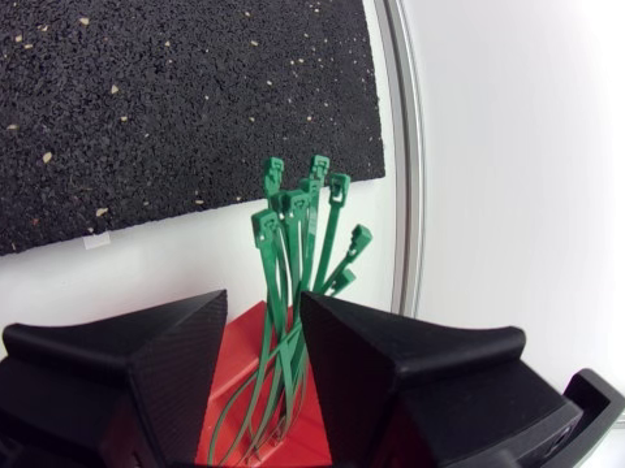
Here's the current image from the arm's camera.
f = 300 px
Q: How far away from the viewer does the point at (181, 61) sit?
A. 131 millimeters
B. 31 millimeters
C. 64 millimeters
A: A
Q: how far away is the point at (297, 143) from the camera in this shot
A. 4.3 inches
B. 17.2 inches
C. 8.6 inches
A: C
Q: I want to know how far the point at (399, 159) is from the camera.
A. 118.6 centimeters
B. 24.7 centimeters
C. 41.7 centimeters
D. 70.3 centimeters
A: C
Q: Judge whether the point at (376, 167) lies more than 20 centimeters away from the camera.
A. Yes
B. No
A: A
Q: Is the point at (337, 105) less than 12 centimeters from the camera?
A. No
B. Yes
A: A
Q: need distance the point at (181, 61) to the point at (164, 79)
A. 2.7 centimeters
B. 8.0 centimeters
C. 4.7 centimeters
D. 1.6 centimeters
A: D
